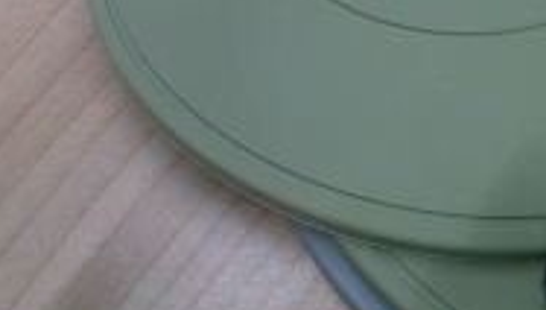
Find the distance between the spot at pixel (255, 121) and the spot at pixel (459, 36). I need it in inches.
1.4 inches
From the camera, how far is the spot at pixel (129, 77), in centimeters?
12.1 centimeters from the camera.
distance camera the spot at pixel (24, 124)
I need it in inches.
Depth: 5.3 inches.
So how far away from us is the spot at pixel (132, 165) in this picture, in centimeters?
It's 12.9 centimeters away.
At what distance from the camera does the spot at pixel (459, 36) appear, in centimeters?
About 10.8 centimeters.
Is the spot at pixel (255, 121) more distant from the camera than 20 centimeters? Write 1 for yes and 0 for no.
0
